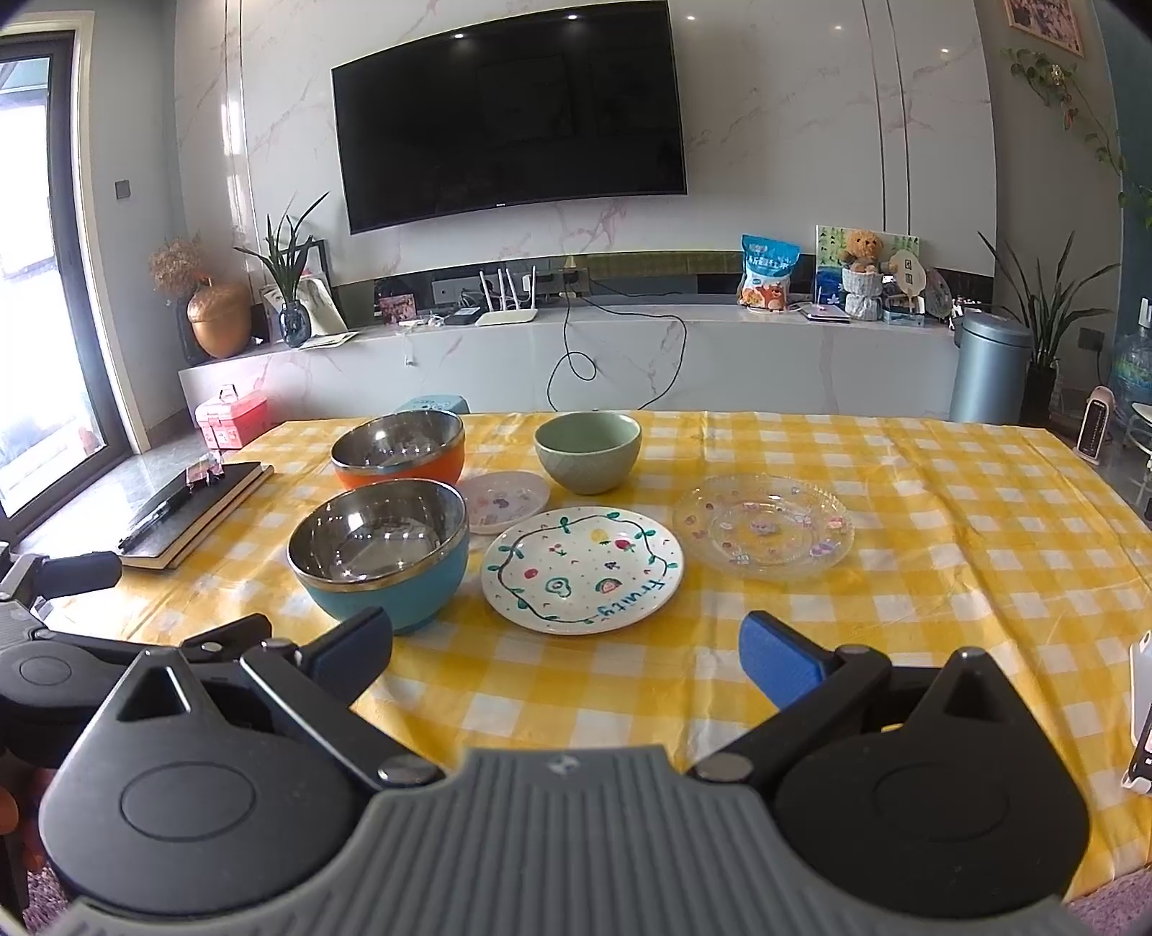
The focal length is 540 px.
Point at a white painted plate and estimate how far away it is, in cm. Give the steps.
Location: (582, 568)
Edge pixels: (481, 571), (683, 571)
Span in pixels = 683 - 481 = 202 px
Actual span ≈ 14.3 cm
Distance from the camera = focal length * actual span / span in pixels = 540 * 14.3 / 202 = 38.2 cm
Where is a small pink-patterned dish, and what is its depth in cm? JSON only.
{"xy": [503, 500], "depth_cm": 48.5}
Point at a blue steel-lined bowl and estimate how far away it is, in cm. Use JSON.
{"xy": [379, 551], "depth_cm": 36.4}
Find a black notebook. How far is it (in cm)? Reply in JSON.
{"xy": [194, 511], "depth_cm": 48.1}
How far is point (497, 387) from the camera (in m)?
1.73
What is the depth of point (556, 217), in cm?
166.2
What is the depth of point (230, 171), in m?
1.73
